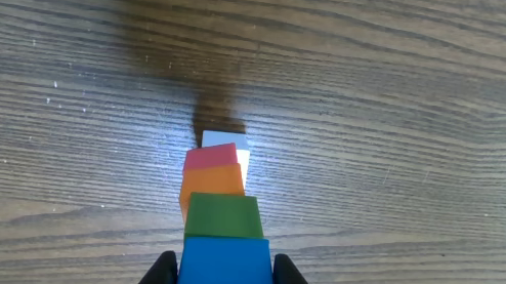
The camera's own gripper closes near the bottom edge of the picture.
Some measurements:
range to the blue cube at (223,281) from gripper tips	0.5 inches
